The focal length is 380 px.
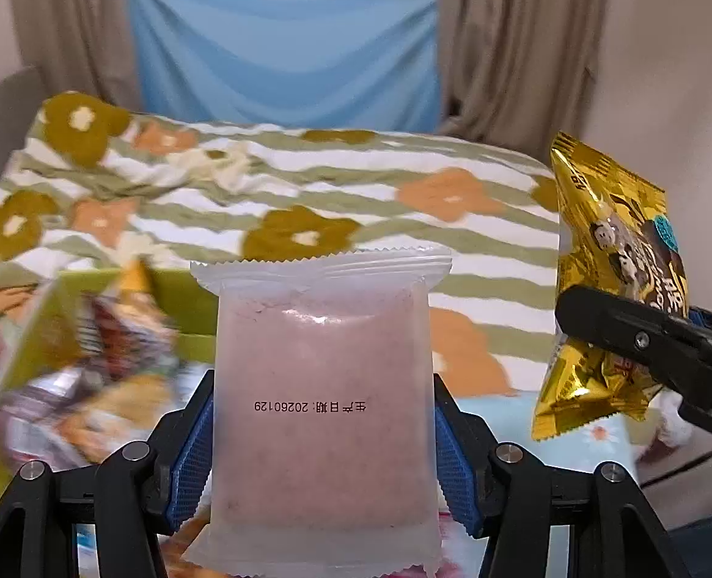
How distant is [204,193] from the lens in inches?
35.34

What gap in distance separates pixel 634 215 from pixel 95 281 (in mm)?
413

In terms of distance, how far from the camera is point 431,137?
47.25 inches

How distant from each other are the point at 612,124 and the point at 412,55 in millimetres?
782

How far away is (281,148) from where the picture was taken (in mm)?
1023

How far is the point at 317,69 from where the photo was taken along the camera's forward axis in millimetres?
1244

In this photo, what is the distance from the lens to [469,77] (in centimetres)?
105.4

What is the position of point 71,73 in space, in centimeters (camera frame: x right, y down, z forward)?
(-107.3, -83.6, 93.0)

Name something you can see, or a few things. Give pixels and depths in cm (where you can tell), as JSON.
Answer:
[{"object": "gold snack bag", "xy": [613, 251], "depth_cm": 11.1}, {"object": "pinkish filling", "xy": [322, 416], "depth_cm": 10.0}, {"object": "blue cloth", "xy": [286, 43], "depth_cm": 115.6}, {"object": "yellow-green box", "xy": [11, 380]}]

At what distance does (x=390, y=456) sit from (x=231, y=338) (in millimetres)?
59

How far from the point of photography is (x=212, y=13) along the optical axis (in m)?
1.023

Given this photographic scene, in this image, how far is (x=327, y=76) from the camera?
127.0 cm

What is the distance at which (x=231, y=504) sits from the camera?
92 millimetres

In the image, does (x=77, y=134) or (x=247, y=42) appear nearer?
(x=77, y=134)

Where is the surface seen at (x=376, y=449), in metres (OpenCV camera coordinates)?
(0.006, 0.046, 0.099)

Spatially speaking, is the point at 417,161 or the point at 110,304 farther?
the point at 417,161

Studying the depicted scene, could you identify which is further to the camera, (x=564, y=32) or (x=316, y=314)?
(x=564, y=32)

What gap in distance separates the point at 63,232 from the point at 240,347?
3.006 feet
